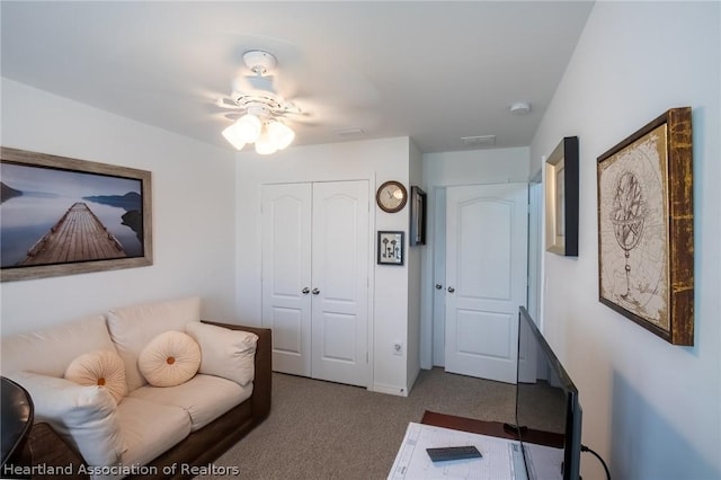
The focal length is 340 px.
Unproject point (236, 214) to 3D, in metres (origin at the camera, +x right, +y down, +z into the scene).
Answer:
(-1.39, -0.28, 3.78)

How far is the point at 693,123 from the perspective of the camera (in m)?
0.67

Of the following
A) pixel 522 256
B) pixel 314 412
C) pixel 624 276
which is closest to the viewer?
pixel 624 276

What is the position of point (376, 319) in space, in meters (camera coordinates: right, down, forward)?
(0.16, 0.76, 3.25)

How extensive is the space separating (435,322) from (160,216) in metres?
2.95

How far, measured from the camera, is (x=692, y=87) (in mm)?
680

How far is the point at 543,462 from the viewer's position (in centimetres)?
92

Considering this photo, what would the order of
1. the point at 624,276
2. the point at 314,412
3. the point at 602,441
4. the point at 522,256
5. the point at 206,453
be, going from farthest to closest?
the point at 522,256
the point at 314,412
the point at 206,453
the point at 602,441
the point at 624,276

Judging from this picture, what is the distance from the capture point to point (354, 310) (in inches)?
132

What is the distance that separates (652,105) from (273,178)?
3252 millimetres

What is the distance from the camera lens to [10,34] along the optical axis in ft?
5.03

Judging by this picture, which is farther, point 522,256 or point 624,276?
point 522,256

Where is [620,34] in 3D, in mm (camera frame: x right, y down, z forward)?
(801, -634, 1045)

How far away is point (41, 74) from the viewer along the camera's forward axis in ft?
6.34

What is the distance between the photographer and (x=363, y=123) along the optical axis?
272 centimetres

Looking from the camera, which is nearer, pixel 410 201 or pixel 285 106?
pixel 285 106

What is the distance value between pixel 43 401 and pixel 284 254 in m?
2.21

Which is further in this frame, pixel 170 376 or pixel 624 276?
pixel 170 376

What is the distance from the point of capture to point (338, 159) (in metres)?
3.37

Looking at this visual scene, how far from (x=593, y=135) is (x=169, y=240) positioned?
10.2ft

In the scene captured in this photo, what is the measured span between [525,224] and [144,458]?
3.46 meters

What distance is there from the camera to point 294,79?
1916 mm

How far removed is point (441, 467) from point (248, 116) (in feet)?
5.97
